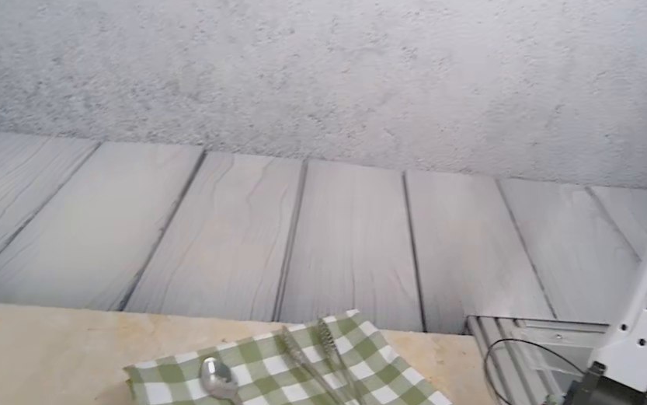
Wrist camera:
**Question:** Estimate the distance between the camera and the spot at [325, 150]. [inches] Number only.
**Answer:** 28

**Question:** What is the true 3D distance from the spot at [325, 150] to the spot at [391, 403]? [inches] Number only.
**Answer:** 12

**Question:** In terms of distance to the camera, which is greater: the spot at [210, 154] or the spot at [391, 403]?
**Answer:** spot at [210, 154]

**Question:** what is distance of the spot at [264, 153] to the camera
[inches] Number only.
**Answer:** 28

**Question:** I'd like the distance from the camera to the spot at [483, 155]. [inches] Number only.
**Answer:** 27

**Question:** distance from camera to the spot at [48, 343]? [inches] Number only.
**Answer:** 25

**Question:** The spot at [60, 392] — depth? [inches] Number only.
**Answer:** 22

